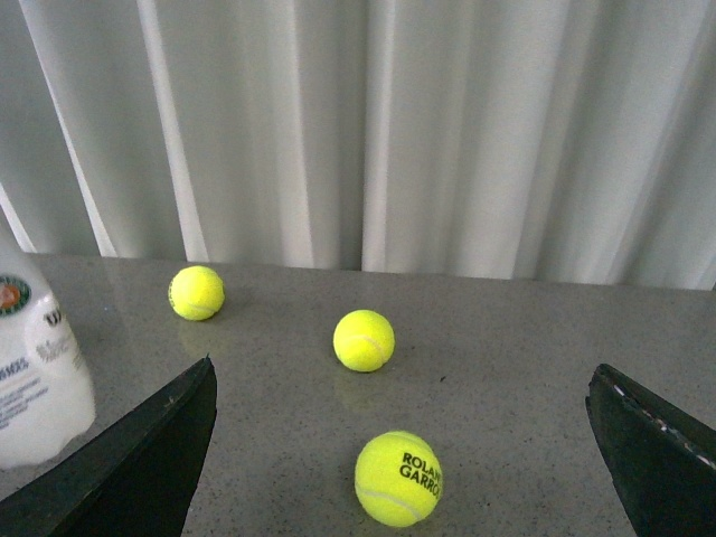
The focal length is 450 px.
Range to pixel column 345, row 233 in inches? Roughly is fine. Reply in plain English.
Pixel column 345, row 233 sits 27 inches from the camera.

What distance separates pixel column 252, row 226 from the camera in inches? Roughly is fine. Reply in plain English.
Looking through the camera, pixel column 252, row 226 is about 28 inches away.

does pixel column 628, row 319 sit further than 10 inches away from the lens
Yes

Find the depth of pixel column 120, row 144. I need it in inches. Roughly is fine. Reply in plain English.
The camera is separated from pixel column 120, row 144 by 25 inches.

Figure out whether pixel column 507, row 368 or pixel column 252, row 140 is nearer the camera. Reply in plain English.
Of pixel column 252, row 140 and pixel column 507, row 368, the one in front from the camera's view is pixel column 507, row 368.

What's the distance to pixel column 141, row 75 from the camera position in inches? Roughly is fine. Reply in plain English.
The z-distance from the camera to pixel column 141, row 75 is 23 inches.

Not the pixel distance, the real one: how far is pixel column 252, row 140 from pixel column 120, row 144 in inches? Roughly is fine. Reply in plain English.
A string stretched from pixel column 252, row 140 to pixel column 120, row 144 would measure 8 inches.

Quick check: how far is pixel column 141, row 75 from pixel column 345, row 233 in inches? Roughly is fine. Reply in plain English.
The direct distance between pixel column 141, row 75 and pixel column 345, row 233 works out to 14 inches.

